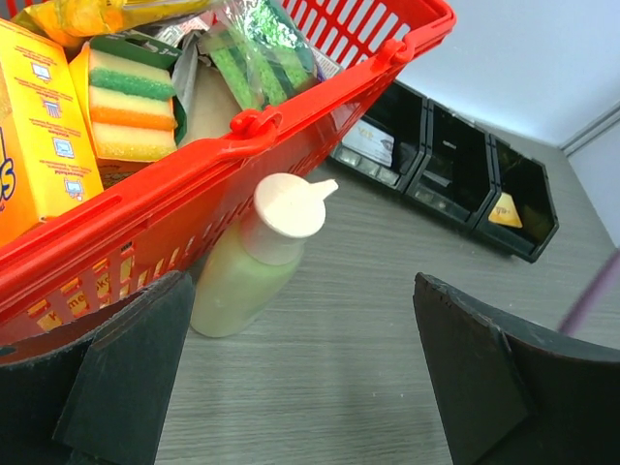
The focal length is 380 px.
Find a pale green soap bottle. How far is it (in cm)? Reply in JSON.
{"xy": [253, 263], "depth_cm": 25.5}
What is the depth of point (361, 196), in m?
0.533
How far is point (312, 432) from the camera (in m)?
0.348
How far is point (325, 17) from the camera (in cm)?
41.4
